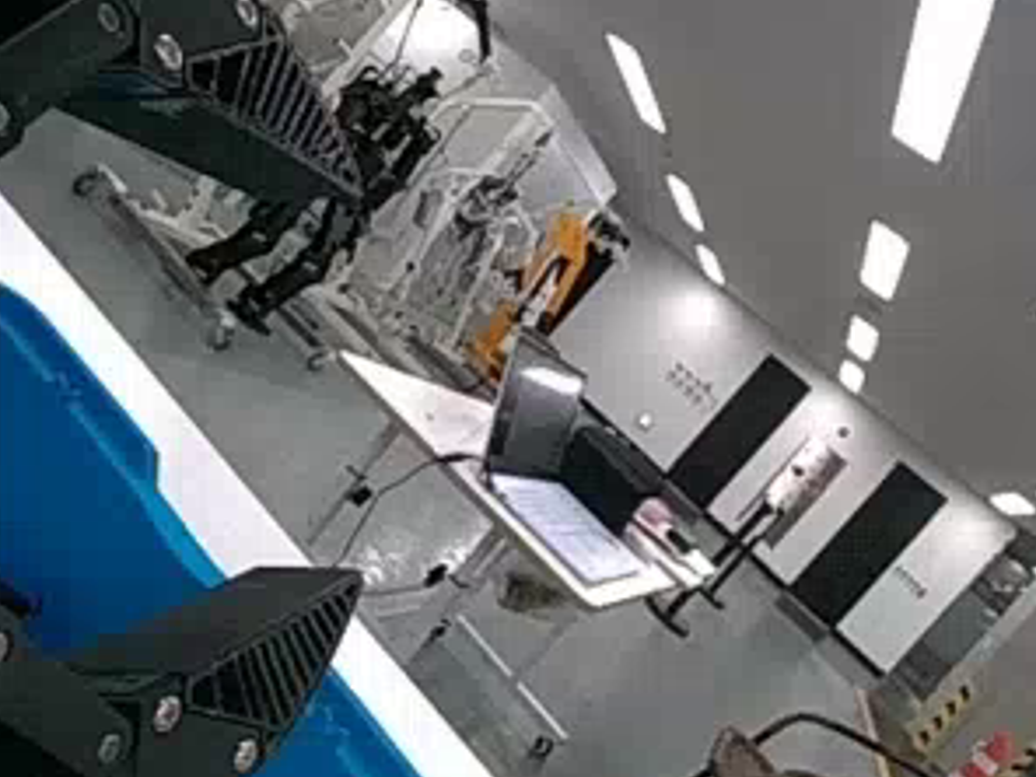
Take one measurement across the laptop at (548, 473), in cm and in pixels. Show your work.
Physical size ≈ 36.5 cm
Opposite edges: (511, 356), (583, 579)
Apparent size = √((583 - 511)² + (579 - 356)²) = 234 px
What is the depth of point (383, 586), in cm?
233.9
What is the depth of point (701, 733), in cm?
334.1
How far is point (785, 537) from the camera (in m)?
8.53
